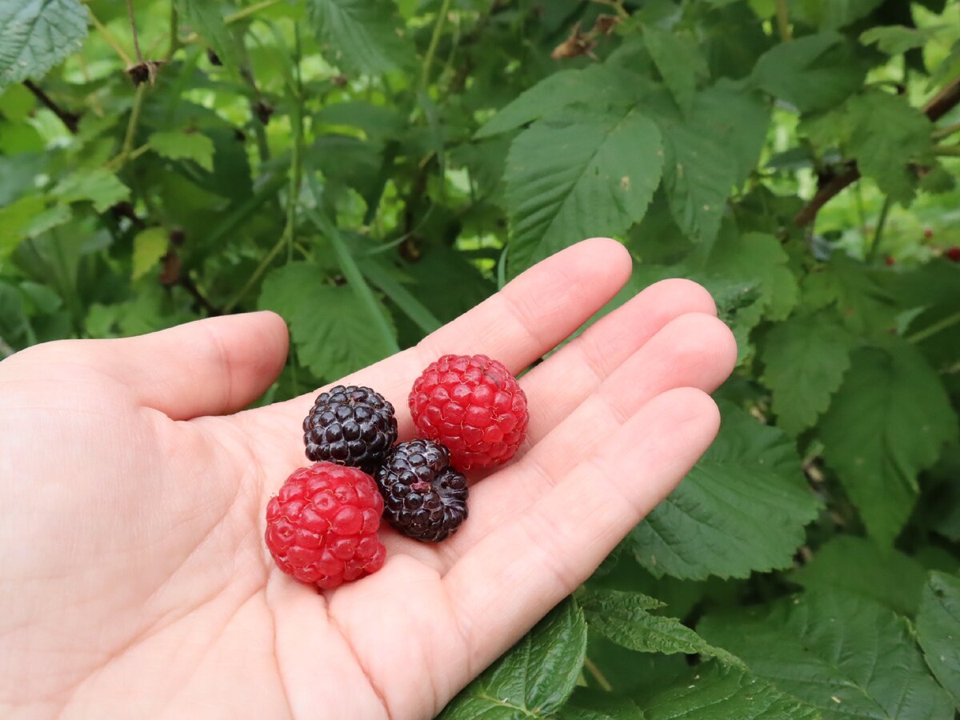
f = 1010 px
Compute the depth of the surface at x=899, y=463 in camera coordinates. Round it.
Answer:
~8 inches.
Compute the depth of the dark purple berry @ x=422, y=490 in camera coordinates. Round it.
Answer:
~7 inches.
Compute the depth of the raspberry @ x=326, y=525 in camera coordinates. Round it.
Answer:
~6 inches.
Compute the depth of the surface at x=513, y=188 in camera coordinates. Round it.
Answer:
~7 inches.
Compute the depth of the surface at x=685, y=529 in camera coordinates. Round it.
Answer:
~7 inches.
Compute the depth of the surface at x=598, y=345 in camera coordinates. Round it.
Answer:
~8 inches.
